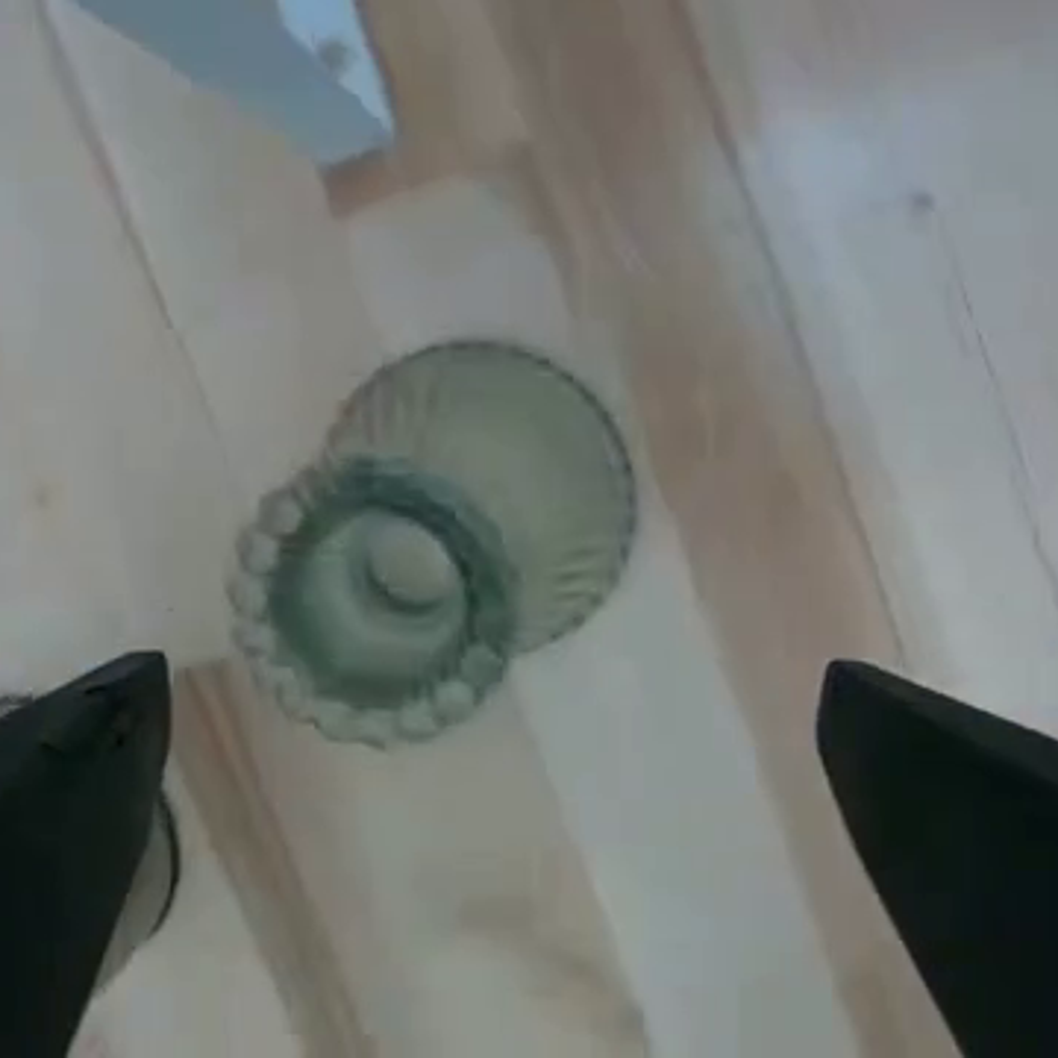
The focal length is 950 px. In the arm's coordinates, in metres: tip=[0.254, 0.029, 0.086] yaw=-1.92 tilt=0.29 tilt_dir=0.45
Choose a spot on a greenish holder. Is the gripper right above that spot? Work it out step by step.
Greenish holder: pixel (424, 545)
Where the gripper would land: (520, 648)
Gap right in the image: about -0.013 m
Gap up in the image: about 0.013 m
Image right, in the arm's axes = (cos(yaw), sin(yaw)) = (cos(-1.92), sin(-1.92)) = (-0.342, -0.940)
Image up, in the arm's axes = (-sin(yaw), cos(yaw)) = (0.940, -0.342)
Move = gap right * image right + gap up * image up = -0.013 * (-0.342, -0.940) + 0.013 * (0.940, -0.342) = (0.017, 0.008) m
Target = tip + move = (0.254, 0.029) + (0.017, 0.008) = (0.271, 0.037) m
Distance to move = sqrt(0.017^2 + 0.008^2) = 0.019 m
Lined up (within 0.02 m)? 0.019 < 0.02, so yes
